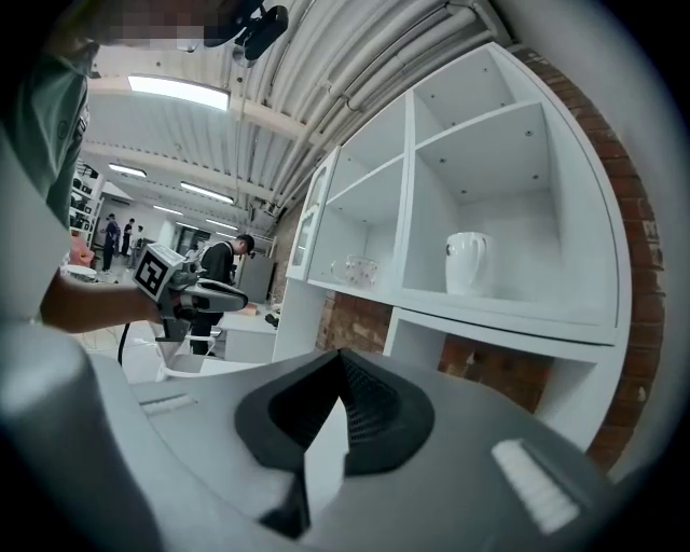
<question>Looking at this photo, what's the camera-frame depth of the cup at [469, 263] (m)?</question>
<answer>0.193 meters</answer>
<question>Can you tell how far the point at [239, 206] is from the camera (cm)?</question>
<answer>396.2 centimeters</answer>
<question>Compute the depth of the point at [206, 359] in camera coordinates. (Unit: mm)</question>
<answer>635 millimeters</answer>
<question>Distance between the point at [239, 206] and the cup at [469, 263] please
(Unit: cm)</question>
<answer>510.8 centimeters</answer>
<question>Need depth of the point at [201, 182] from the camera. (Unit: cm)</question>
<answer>293.0 centimeters</answer>
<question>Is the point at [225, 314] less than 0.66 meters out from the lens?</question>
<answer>No</answer>
